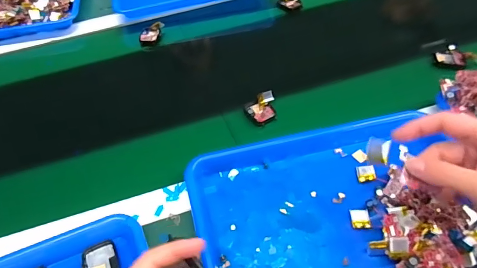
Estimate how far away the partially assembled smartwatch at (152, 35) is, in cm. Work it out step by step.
Edge pixels: (138, 40), (163, 24)
Physical size ~ 5.6 cm
Size in the image = sqrt((163 - 138)**2 + (40 - 24)**2) = 30 px
Focal length ~ 350 px
Depth = focal length * physical size / size in the image = 350 * 5.6 / 30 = 65.3 cm
